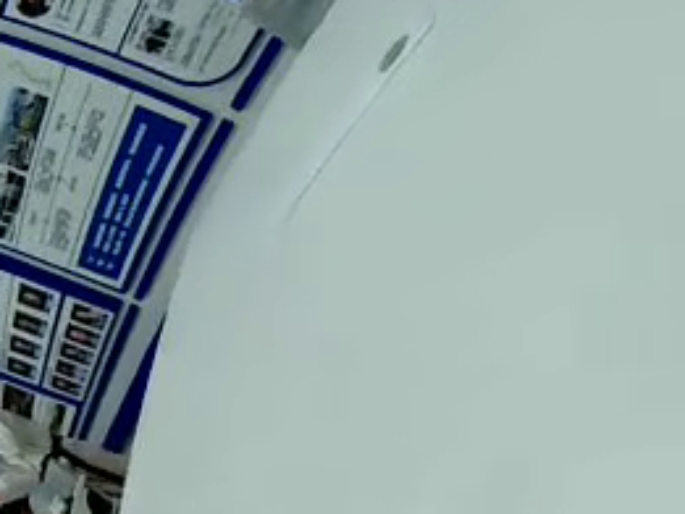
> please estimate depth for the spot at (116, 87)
I'd estimate 2142mm.
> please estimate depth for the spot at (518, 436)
I'd estimate 148mm.
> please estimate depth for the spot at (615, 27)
I'd estimate 194mm.
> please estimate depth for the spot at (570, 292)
I'd estimate 157mm.
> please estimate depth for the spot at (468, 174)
I'd estimate 247mm.
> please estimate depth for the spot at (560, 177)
I'd estimate 187mm.
